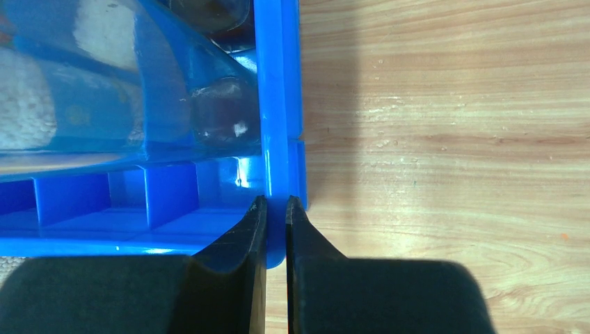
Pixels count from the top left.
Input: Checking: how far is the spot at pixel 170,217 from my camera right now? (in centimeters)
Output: 19.4 centimeters.
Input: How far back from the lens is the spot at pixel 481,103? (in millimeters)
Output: 190 millimeters.
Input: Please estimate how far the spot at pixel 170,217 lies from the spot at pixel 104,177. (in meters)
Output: 0.090 meters.
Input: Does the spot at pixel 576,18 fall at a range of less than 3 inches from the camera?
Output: No.
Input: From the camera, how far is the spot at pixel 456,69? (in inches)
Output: 7.5 inches.
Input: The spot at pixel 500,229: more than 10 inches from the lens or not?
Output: No.
